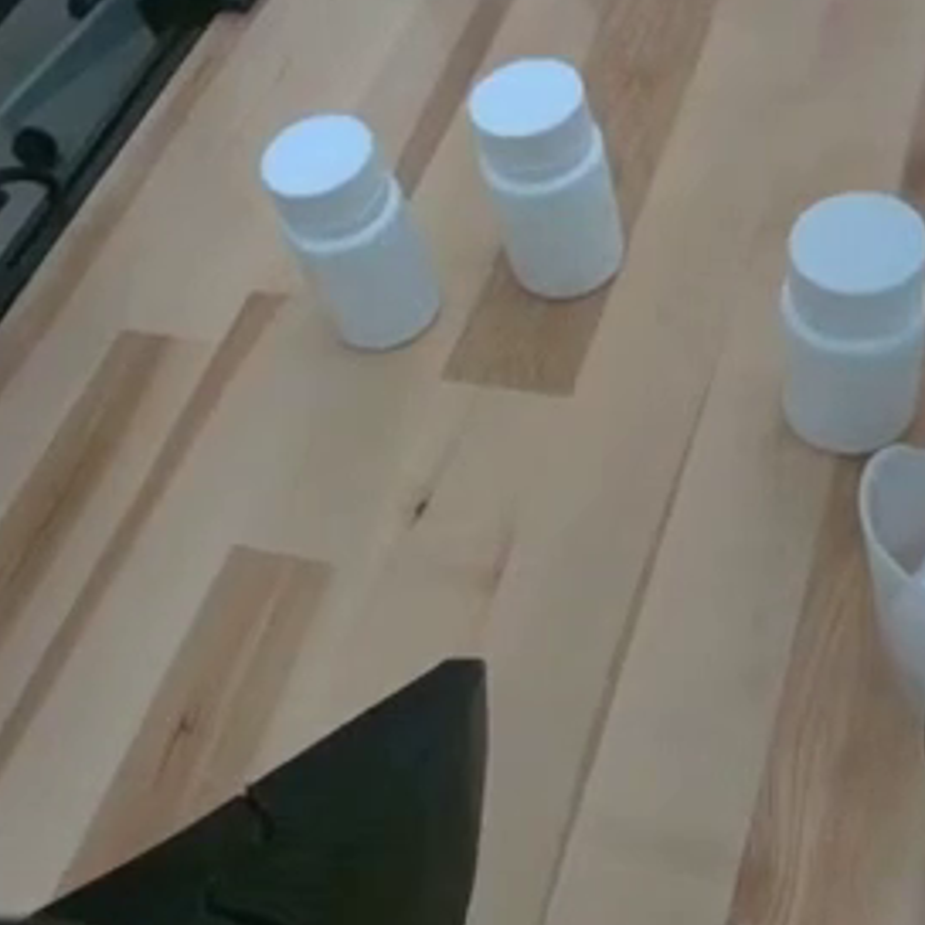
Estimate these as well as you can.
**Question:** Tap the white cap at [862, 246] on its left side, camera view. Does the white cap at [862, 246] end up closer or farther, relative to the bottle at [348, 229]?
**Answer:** farther

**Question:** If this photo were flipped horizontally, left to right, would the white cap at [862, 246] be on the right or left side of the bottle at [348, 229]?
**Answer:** left

